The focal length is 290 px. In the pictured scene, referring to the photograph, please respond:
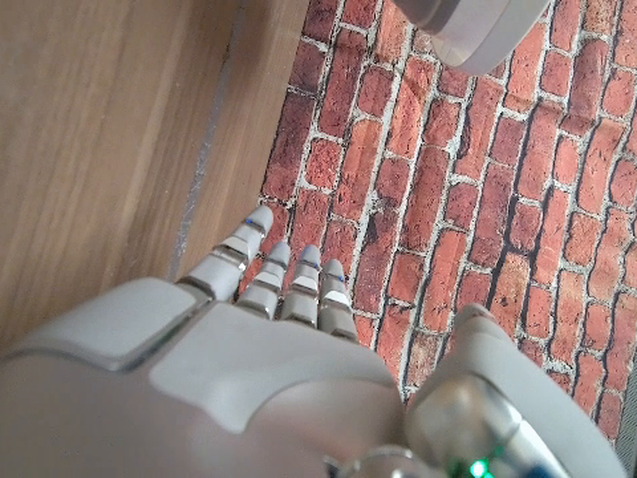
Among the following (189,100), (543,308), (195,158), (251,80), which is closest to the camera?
(189,100)

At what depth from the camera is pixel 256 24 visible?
1.074ft

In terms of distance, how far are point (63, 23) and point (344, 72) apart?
50.8 cm

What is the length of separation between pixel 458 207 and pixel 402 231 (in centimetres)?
11.8

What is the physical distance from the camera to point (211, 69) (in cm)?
25.2

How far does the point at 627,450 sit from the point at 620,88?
1.319 metres

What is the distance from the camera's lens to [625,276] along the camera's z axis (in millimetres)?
567

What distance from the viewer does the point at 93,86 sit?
14.5 cm

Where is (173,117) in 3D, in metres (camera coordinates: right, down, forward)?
(-0.099, -0.077, 0.214)

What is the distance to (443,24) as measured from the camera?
0.181 meters

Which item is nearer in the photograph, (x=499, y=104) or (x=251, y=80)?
(x=251, y=80)

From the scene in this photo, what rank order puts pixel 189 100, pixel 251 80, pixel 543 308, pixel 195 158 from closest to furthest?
1. pixel 189 100
2. pixel 195 158
3. pixel 251 80
4. pixel 543 308

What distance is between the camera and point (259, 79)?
0.380 m

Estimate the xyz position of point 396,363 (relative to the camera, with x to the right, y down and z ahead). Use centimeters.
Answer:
(15.3, 22.4, 55.9)

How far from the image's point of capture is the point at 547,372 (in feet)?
1.800

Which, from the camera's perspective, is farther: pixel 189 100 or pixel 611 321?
pixel 611 321

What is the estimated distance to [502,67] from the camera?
569mm

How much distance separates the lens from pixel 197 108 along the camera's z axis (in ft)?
0.799

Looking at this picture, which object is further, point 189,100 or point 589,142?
point 589,142

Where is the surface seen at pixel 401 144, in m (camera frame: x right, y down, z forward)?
(0.162, -0.169, 0.565)

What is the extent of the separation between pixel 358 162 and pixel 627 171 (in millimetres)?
563

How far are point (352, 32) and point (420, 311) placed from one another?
50.7cm

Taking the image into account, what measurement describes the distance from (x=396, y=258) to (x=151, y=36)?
0.478 m
